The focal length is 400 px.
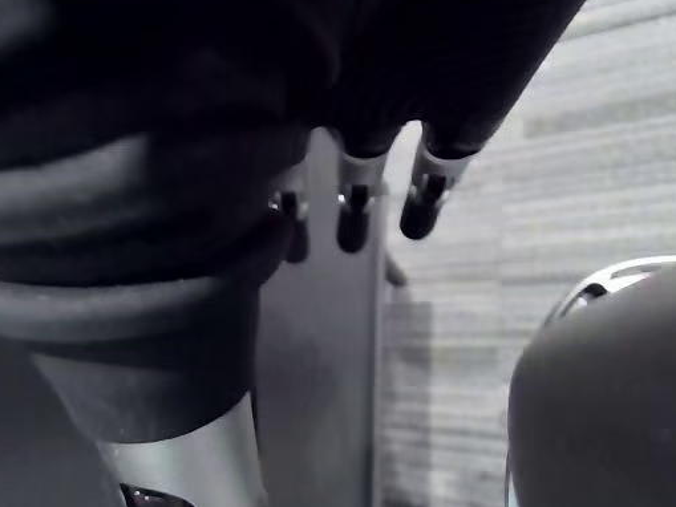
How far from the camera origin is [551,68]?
0.633 m

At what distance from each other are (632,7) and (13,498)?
81.5 centimetres

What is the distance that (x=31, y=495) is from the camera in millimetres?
100

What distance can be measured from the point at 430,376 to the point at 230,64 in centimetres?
61.4

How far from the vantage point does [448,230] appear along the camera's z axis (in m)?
0.641

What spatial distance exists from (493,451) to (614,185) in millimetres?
393

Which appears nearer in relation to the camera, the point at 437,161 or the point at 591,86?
the point at 437,161

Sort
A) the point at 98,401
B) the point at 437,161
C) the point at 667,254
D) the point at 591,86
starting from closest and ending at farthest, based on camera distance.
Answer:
the point at 98,401 < the point at 437,161 < the point at 667,254 < the point at 591,86

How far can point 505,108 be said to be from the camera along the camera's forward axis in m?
0.102

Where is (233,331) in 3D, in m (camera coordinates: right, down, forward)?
(-0.016, 0.012, 0.062)

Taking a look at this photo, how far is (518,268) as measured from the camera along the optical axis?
0.584m

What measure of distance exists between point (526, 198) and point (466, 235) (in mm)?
94

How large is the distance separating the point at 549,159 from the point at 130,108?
0.656 metres

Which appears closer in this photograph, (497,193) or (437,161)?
(437,161)

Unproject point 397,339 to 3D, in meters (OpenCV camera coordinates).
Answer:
(0.096, 0.138, 0.638)

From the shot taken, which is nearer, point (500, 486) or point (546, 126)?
point (500, 486)

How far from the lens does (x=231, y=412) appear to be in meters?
0.070

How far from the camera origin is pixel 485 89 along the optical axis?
9.0 centimetres

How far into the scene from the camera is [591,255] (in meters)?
0.550

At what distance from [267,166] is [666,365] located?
0.147 m

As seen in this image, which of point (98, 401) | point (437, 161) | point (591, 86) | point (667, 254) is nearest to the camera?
point (98, 401)

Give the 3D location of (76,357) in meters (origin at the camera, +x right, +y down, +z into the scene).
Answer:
(-0.036, 0.014, 0.053)

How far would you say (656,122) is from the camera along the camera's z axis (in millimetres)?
556
